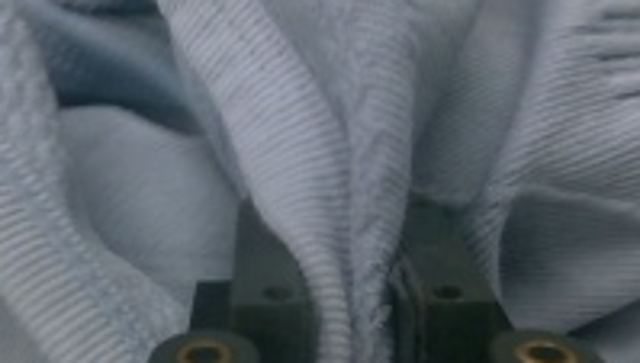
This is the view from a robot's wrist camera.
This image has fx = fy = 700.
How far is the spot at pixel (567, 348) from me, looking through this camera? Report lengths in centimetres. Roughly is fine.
7 centimetres.

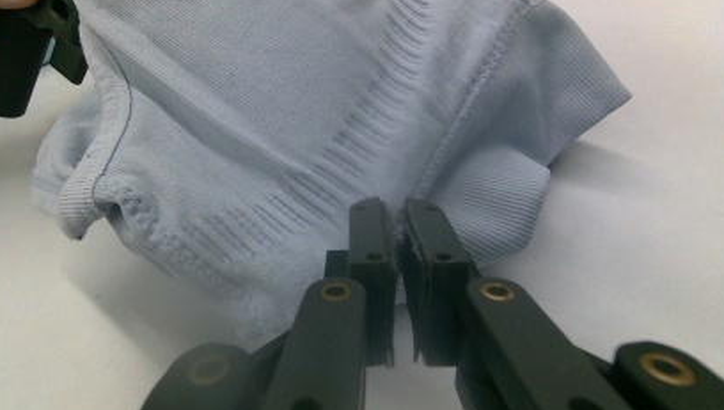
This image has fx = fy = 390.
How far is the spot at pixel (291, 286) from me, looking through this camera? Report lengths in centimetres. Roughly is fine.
11 centimetres.

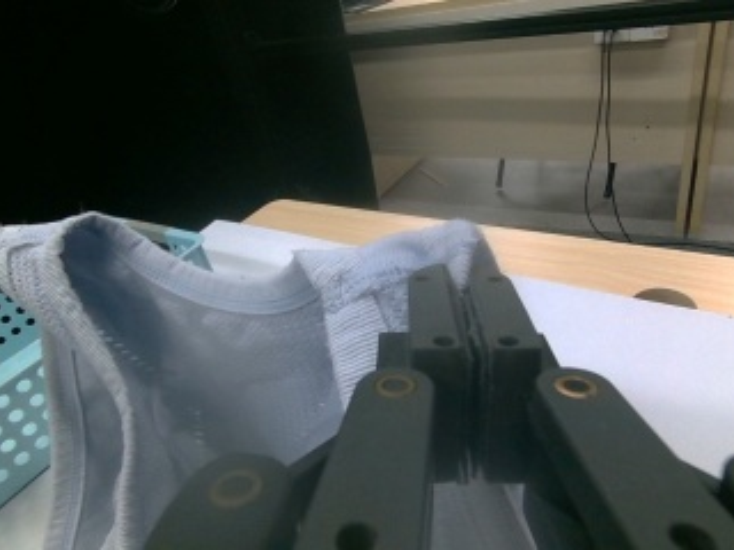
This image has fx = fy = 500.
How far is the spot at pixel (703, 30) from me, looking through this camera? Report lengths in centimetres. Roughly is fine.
110 centimetres.

